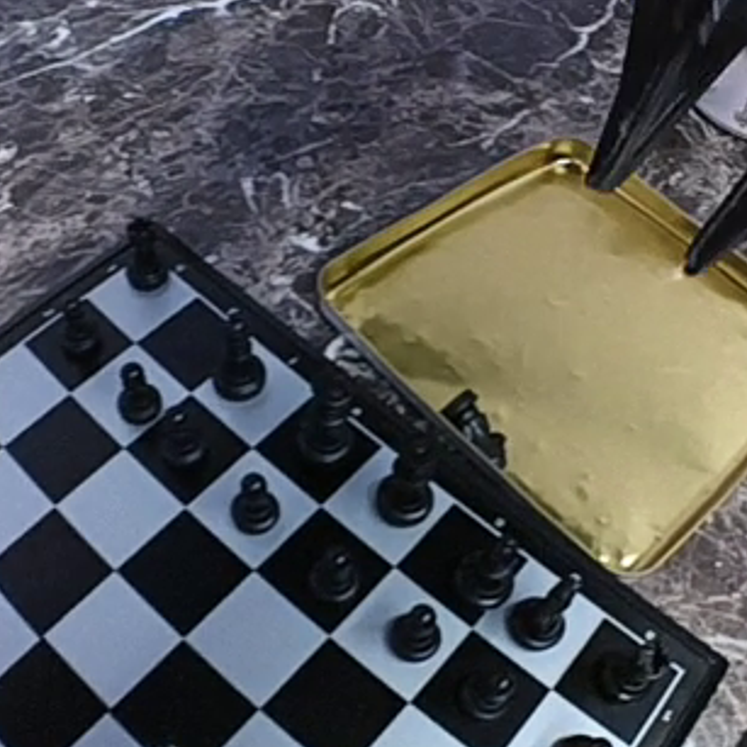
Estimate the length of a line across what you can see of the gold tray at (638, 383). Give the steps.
Actual size ≈ 17.9 cm
Opposite edges: (438, 202), (745, 472)
Apparent size = sqrt((745 - 438)^2 + (472 - 202)^2) = 409 px
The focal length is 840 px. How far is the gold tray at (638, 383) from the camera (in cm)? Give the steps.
Distance = focal length * actual size / apparent size = 840 * 17.9 / 409 = 36.8 cm
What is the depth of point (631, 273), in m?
0.377
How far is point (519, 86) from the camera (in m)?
0.458
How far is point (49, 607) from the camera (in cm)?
23.0
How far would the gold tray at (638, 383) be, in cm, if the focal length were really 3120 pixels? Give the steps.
Distance = focal length * actual size / apparent size = 3120 * 17.9 / 409 = 136.5 cm
